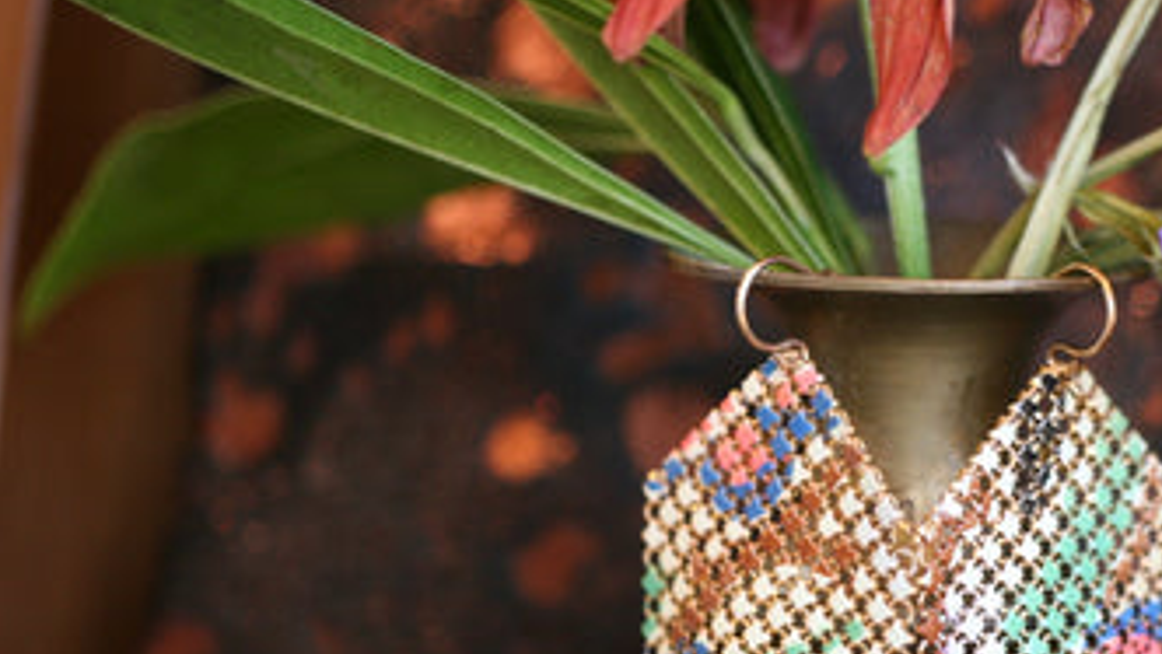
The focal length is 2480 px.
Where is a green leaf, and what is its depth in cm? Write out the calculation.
Location: (250, 183)
Endpoints: (54, 239), (607, 113)
Size in the image = sqrt((607 - 54)^2 + (239 - 113)^2) = 567 px
Real size ≈ 8.2 cm
Depth = focal length * real size / size in the image = 2480 * 8.2 / 567 = 35.9 cm
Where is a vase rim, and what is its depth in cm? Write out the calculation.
Location: (887, 281)
Endpoints: (677, 264), (1097, 288)
Size in the image = sqrt((1097 - 677)^2 + (288 - 264)^2) = 421 px
Real size ≈ 5.1 cm
Depth = focal length * real size / size in the image = 2480 * 5.1 / 421 = 30.0 cm
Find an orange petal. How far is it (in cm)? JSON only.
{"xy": [911, 8], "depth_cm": 27.9}
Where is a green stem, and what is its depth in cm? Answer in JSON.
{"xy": [1093, 113], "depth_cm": 31.5}
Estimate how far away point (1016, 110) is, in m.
0.401
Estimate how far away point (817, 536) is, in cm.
30.1
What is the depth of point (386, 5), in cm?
41.4
